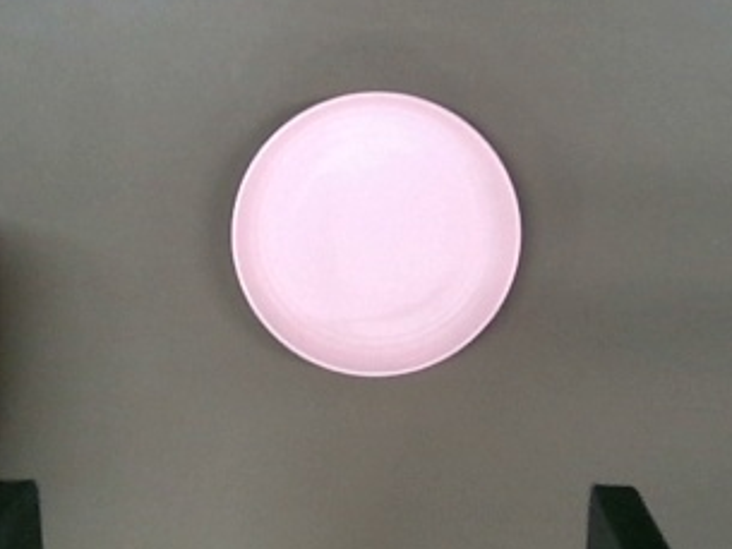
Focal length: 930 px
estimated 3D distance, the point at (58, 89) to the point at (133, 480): 29.3 centimeters
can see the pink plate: 1
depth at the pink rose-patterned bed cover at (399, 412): no pink rose-patterned bed cover in view
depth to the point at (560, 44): 63.7 centimeters
